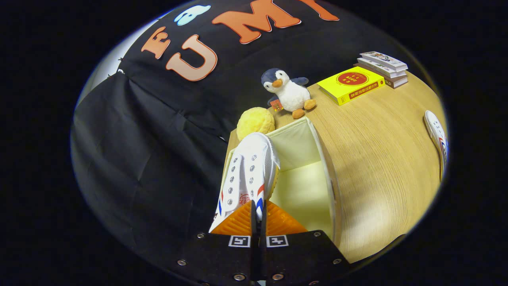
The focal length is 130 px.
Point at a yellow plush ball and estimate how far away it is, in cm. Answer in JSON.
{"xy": [256, 121], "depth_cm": 44.4}
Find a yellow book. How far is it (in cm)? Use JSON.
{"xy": [348, 84], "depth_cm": 33.7}
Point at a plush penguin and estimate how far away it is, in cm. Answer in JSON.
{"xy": [293, 95], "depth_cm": 41.0}
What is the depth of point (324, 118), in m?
0.381
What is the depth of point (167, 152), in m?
0.714
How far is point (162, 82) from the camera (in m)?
0.597
